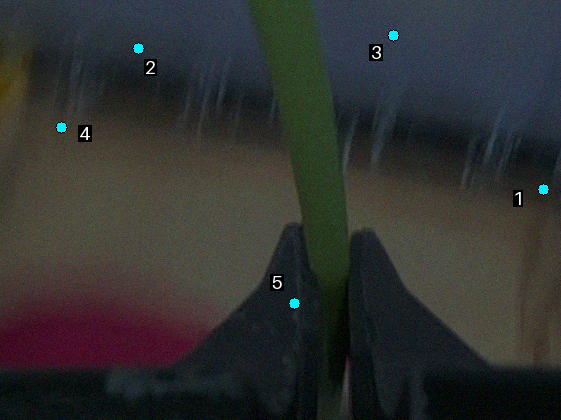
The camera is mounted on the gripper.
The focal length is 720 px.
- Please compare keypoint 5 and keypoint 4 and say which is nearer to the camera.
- The closer one is keypoint 5.
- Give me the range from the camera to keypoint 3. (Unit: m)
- That's 0.769 m.
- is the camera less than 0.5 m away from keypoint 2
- no
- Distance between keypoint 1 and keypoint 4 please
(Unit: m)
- approx 0.527 m
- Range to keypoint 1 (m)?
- Somewhere near 0.788 m.
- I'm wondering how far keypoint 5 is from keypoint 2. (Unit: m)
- My estimate is 0.809 m.
